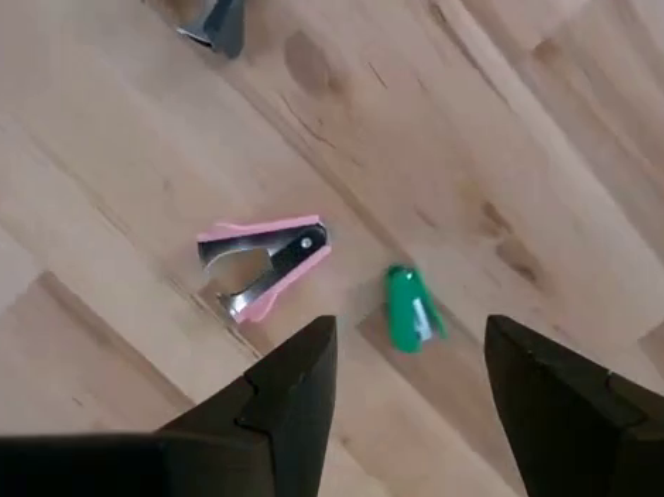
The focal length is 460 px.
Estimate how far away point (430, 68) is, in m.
0.199
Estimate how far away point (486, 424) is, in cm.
23.9
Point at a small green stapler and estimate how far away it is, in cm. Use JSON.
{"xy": [407, 307], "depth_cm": 20.5}
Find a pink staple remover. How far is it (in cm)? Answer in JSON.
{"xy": [297, 250], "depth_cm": 20.3}
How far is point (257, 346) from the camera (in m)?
0.228
